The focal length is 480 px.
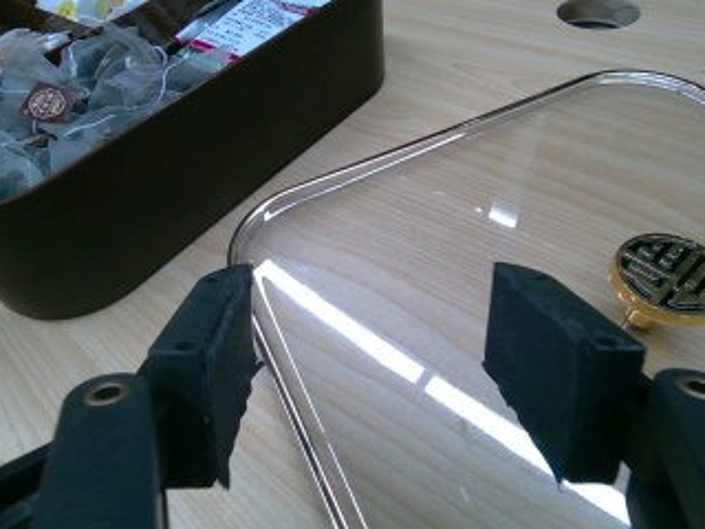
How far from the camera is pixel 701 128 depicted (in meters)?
0.238

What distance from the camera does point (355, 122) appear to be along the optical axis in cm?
26.8

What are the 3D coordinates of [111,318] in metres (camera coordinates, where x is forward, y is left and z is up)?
(0.195, 0.101, -0.023)

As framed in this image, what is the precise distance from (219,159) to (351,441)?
130mm

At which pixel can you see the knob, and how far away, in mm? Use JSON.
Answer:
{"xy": [673, 274], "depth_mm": 153}

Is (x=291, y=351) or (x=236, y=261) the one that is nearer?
(x=291, y=351)

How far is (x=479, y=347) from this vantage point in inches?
6.82

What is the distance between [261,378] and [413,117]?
0.168 m

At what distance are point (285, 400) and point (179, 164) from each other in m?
0.103

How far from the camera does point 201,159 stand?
0.200 meters

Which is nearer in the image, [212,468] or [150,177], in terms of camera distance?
[212,468]

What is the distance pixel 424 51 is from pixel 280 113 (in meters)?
0.135

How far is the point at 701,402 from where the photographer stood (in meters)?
0.064

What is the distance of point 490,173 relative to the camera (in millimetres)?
231

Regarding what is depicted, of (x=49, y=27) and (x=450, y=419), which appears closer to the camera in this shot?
(x=450, y=419)

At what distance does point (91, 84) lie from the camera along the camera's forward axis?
226mm

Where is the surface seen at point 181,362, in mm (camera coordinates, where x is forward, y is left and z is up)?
(68, 25, -14)

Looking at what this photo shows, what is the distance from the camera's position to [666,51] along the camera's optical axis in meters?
0.285
